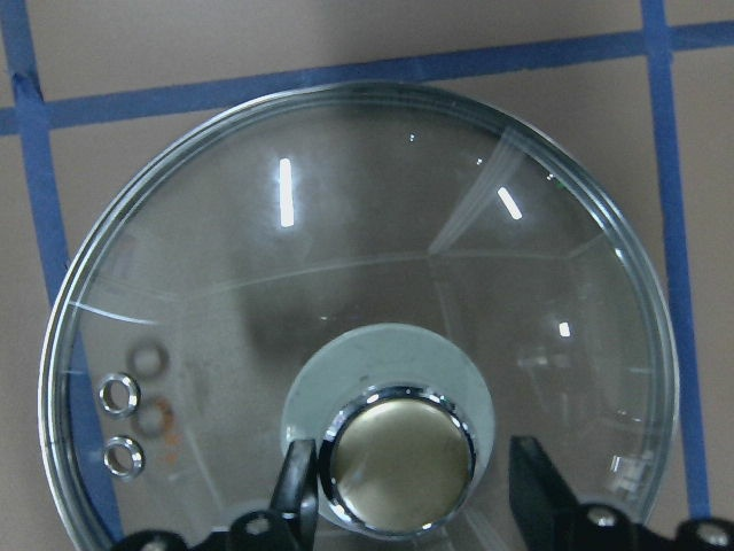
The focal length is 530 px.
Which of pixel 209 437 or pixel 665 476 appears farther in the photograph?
pixel 665 476

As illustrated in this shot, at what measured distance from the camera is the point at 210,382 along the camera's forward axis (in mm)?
202

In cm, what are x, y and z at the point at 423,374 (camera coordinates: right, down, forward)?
(1.6, 3.1, 16.6)

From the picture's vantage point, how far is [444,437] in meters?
0.148

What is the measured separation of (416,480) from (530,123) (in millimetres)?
138

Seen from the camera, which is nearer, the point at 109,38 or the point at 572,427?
the point at 109,38

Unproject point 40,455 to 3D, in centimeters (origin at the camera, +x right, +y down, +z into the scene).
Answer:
(-12.5, 6.8, 19.9)

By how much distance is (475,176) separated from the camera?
206 millimetres

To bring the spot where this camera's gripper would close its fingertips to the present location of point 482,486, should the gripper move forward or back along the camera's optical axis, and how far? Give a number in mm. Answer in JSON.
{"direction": "forward", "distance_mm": 56}

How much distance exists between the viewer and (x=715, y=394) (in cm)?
22.4

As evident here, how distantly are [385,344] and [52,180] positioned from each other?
0.439 ft

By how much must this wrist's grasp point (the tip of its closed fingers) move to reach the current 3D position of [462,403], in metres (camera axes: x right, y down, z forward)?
(0.017, -0.017, 0.009)

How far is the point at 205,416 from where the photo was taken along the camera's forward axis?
0.667ft

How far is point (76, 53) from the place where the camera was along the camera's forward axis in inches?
7.43

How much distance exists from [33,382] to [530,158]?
0.676ft

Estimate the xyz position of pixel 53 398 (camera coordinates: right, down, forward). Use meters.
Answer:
(-0.118, 0.046, 0.196)

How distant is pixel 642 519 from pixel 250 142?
0.221 meters

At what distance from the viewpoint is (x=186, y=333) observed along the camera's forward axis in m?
0.200

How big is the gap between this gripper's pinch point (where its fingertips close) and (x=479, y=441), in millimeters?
26

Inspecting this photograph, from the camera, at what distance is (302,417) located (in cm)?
16.8

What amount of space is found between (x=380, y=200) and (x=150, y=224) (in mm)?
86

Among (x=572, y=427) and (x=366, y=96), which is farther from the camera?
(x=572, y=427)

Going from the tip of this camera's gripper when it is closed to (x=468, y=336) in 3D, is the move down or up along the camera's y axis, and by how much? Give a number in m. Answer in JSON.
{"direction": "up", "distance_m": 0.034}

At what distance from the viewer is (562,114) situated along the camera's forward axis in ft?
0.682
